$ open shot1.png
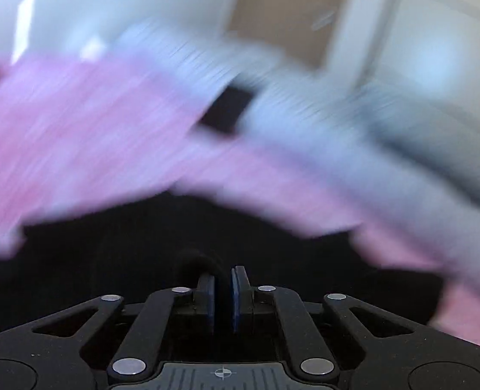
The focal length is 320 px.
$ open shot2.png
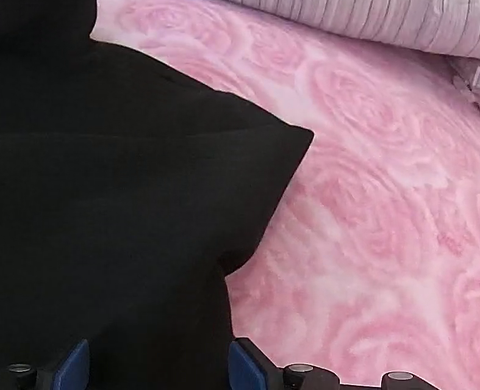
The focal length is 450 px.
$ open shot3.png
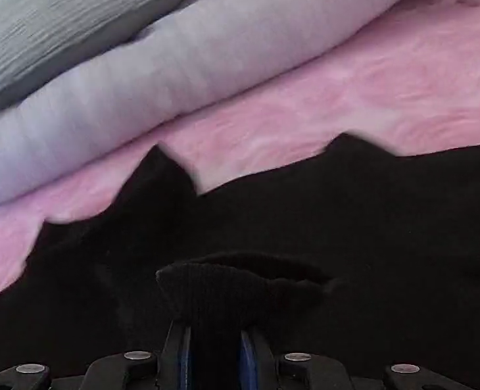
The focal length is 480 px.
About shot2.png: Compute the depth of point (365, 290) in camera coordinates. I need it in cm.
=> 25.8
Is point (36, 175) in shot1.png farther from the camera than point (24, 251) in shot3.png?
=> No.
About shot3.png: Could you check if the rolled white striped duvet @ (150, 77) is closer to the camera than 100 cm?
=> Yes.
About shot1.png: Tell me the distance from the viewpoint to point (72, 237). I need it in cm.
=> 27.1
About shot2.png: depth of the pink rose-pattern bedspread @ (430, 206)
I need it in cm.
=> 34.5
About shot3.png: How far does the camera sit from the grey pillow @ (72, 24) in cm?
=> 55.7
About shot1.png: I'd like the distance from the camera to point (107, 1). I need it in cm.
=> 162.9
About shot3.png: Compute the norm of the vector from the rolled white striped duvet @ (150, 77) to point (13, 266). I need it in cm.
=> 25.4
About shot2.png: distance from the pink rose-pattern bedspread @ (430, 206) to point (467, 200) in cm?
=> 6.1
